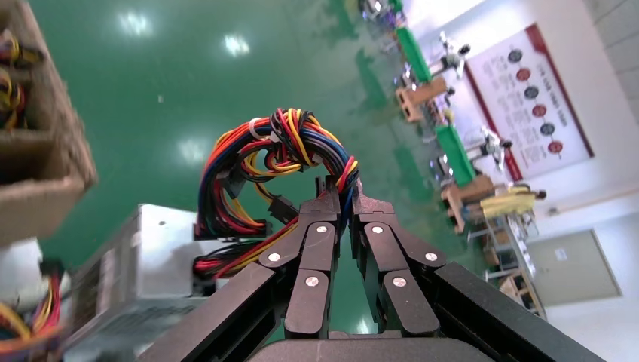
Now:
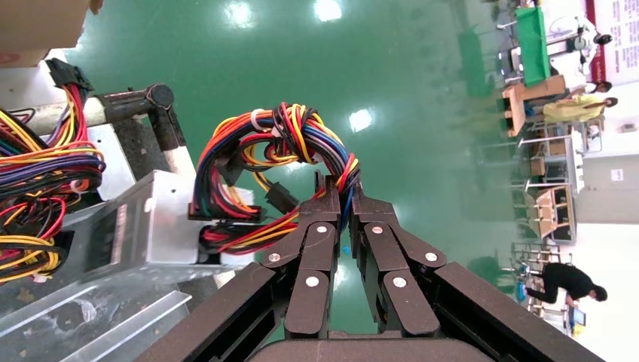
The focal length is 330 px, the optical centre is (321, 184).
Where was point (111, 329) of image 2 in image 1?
out of view
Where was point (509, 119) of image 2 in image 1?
[453, 217]
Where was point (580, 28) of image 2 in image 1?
[486, 137]
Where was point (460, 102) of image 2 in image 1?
[404, 208]
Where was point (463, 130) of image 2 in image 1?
[413, 232]
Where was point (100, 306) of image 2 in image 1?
out of view
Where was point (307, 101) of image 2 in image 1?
hidden
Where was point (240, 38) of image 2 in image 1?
[194, 181]
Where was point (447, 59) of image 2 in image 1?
[385, 173]
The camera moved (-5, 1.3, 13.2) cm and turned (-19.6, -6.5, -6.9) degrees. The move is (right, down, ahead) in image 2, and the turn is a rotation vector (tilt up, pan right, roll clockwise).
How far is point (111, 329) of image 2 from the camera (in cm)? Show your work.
Match in image 1: out of view, so can't triangulate
Estimated depth ≈ 38.9 cm
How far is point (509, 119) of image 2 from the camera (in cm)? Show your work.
Match in image 1: (453, 217)
Lens distortion: small
Corrected for the turn = (453, 217) rotated by (19.6, 6.5, 6.9) degrees = (503, 121)
Shift in x = 503 - 509 = -6 px, too small to triangulate
Estimated depth ≈ 582.8 cm
